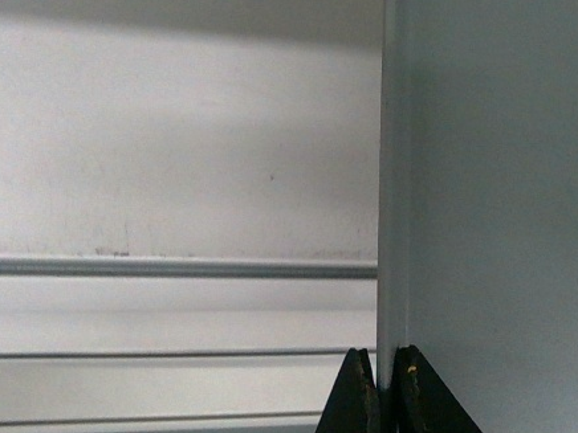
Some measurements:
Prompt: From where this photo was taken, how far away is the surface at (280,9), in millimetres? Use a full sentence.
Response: From where the picture was taken, the surface at (280,9) is about 300 mm away.

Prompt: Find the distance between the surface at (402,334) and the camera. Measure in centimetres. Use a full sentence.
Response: The surface at (402,334) is at a depth of 9.6 cm.

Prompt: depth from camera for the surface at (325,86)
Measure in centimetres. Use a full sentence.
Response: From the lens, the surface at (325,86) is about 28.0 cm away.

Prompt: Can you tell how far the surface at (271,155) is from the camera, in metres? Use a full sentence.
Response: The surface at (271,155) sits 0.261 m from the camera.

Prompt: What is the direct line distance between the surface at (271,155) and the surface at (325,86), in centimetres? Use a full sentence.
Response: The distance separating the surface at (271,155) and the surface at (325,86) is roughly 5.0 cm.

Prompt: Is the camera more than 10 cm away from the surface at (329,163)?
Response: Yep.

